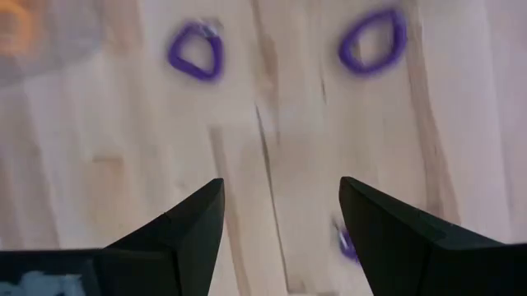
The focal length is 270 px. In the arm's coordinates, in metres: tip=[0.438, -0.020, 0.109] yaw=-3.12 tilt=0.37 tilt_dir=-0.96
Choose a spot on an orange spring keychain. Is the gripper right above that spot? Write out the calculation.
Orange spring keychain: pixel (15, 48)
Where the gripper would land: (304, 162)
Gap right in the image ~ -0.277 m
Gap up in the image ~ 0.104 m
Image right, in the arm's axes = (cos(yaw), sin(yaw)) = (cos(-3.12), sin(-3.12)) = (-1.000, -0.022)
Image up, in the arm's axes = (-sin(yaw), cos(yaw)) = (0.022, -1.000)
Move = gap right * image right + gap up * image up = -0.277 * (-1.000, -0.022) + 0.104 * (0.022, -1.000) = (0.279, -0.098) m
New position = tip + move = (0.438, -0.020) + (0.279, -0.098) = (0.717, -0.118) m
Distance to move = sqrt(0.279**2 + (-0.098)**2) = 0.296 m
Lined up (within 0.02 m)? 0.296 >= 0.02, so no
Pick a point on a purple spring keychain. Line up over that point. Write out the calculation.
Purple spring keychain: pixel (389, 15)
Where the gripper would land: (304, 162)
Gap right in the image ~ 0.061 m
Gap up in the image ~ 0.113 m
Image right, in the arm's axes = (cos(yaw), sin(yaw)) = (cos(-3.12), sin(-3.12)) = (-1.000, -0.022)
Image up, in the arm's axes = (-sin(yaw), cos(yaw)) = (0.022, -1.000)
Move = gap right * image right + gap up * image up = 0.061 * (-1.000, -0.022) + 0.113 * (0.022, -1.000) = (-0.059, -0.114) m
New position = tip + move = (0.438, -0.020) + (-0.059, -0.114) = (0.379, -0.134) m
Distance to move = sqrt((-0.059)**2 + (-0.114)**2) = 0.128 m
Already lined up (within 0.02 m)? 0.128 >= 0.02, so no
